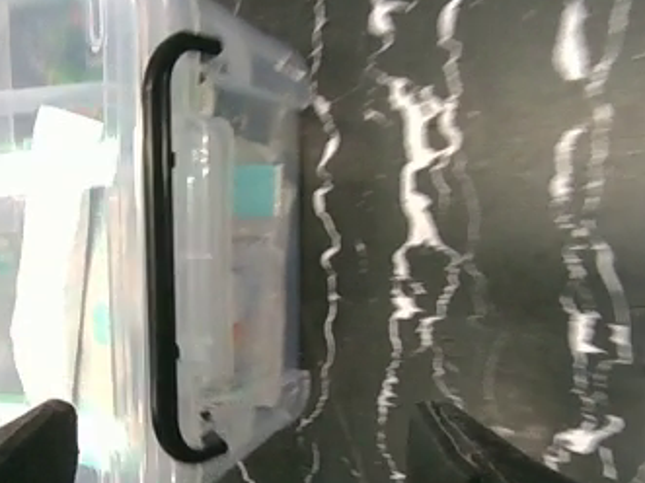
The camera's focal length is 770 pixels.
**Question:** Please report the distance between the lens and the black side latch at x=168, y=246. [centimetres]
**Answer:** 18.5 cm.

**Question:** How much farther from the camera is the point at x=363, y=162 than the point at x=137, y=380, in centimetres?
**Answer:** 11.6 cm.

**Question:** How far back is the point at x=626, y=252 relative to the point at x=511, y=460, as seen by the camera, in centimetres?
**Answer:** 16.5 cm.

**Question:** Depth-wise, which is further back, the point at x=145, y=341 or the point at x=252, y=162?
**Answer:** The point at x=252, y=162.

**Question:** What's the as-the-crow-flies distance from the black side latch at x=168, y=246 to the point at x=145, y=341, in centimetres?
**Answer:** 2.4 cm.

**Question:** i need the depth for the point at x=279, y=351
[centimetres]
**Answer:** 30.0 cm.

**Question:** How far is the point at x=626, y=252 to the point at x=252, y=162, in centimetres?
**Answer:** 13.7 cm.

**Question:** How far from the point at x=279, y=351 is the point at x=363, y=162, in centimetres?
**Answer:** 8.0 cm.

